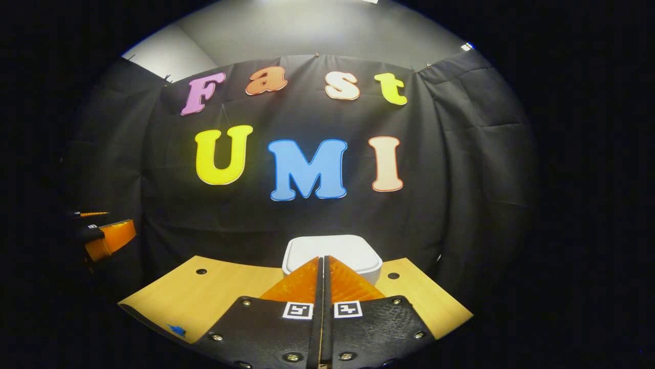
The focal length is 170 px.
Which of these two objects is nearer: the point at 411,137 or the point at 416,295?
the point at 416,295

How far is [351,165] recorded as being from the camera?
28.47 inches

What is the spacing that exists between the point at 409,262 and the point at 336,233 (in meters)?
0.417

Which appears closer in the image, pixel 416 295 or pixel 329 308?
pixel 329 308

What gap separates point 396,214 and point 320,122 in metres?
0.622

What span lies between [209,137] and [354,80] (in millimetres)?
808

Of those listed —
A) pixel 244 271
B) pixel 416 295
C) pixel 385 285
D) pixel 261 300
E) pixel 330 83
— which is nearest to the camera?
pixel 261 300

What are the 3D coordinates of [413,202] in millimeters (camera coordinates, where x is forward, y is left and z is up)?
(766, -456, -82)

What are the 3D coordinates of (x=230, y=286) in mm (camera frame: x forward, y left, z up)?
(447, 368, -426)

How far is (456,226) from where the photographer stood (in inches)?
25.65

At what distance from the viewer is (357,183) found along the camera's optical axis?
73.3cm

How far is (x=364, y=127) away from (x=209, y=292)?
1041mm

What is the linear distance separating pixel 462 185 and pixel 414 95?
0.649 meters

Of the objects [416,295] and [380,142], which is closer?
[416,295]

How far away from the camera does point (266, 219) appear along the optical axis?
69.1 cm

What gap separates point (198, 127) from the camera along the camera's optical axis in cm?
57.8

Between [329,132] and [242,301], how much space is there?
2.413 ft

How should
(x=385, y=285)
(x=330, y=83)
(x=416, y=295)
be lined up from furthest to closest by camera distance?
(x=330, y=83)
(x=385, y=285)
(x=416, y=295)

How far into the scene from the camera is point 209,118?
589mm

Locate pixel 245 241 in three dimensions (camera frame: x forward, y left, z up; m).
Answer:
(0.679, 0.377, -0.281)

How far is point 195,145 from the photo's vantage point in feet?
1.925

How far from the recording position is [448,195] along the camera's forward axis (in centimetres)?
72.2

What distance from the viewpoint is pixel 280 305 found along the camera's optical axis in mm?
63
